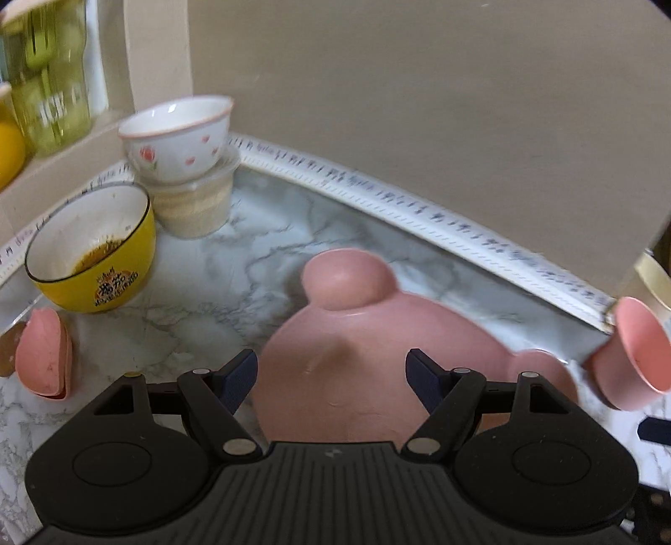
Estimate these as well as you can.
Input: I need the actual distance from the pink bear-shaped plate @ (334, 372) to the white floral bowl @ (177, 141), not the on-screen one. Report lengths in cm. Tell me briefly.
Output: Somewhere around 21.4 centimeters.
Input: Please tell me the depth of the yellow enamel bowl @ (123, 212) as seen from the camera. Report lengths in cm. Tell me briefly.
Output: That's 25.5 centimeters.
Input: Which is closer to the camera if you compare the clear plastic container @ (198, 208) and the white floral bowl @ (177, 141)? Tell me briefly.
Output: That's the white floral bowl.
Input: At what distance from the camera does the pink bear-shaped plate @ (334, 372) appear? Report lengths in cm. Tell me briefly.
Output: Maybe 20.9 centimeters.
